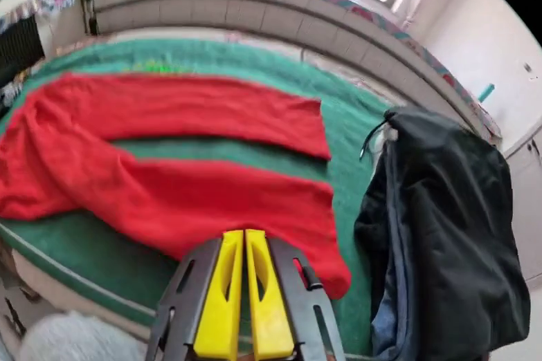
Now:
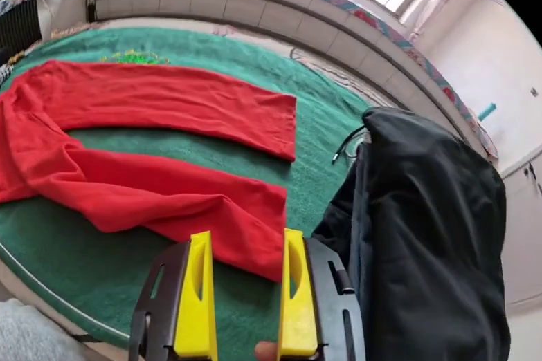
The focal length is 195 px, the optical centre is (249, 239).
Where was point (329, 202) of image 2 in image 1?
[364, 194]
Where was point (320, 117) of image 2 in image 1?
[342, 116]
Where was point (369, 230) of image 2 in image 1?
[404, 213]
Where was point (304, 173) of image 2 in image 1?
[340, 170]
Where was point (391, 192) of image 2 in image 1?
[421, 180]
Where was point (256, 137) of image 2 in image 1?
[295, 140]
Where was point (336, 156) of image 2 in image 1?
[362, 152]
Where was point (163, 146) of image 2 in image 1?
[215, 152]
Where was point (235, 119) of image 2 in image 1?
[273, 124]
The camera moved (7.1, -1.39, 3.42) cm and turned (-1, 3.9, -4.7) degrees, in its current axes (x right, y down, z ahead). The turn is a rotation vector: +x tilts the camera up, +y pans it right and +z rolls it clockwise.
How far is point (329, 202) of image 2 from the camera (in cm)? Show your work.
Same point in image 1: (364, 194)
Lens distortion: too large to triangulate
Depth ≈ 32.4 cm
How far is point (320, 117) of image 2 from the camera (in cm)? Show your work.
Same point in image 1: (342, 116)
Lens distortion: too large to triangulate
Depth ≈ 41.1 cm
